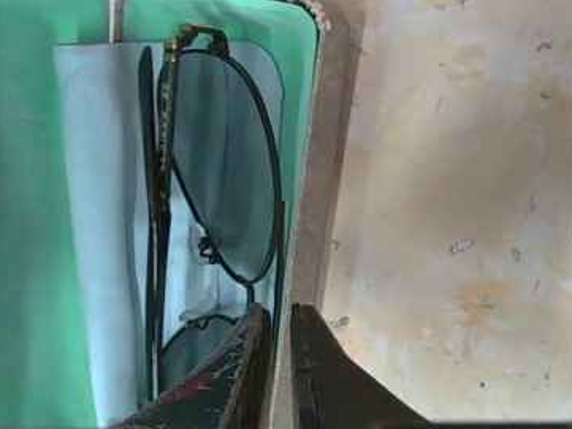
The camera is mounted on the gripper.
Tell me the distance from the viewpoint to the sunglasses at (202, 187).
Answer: roughly 0.174 m
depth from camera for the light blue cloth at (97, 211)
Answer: roughly 0.169 m
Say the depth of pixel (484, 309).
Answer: roughly 0.152 m
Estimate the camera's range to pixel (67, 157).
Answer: roughly 0.170 m
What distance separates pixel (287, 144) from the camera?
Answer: roughly 0.161 m
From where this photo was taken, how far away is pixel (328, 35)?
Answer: roughly 0.148 m
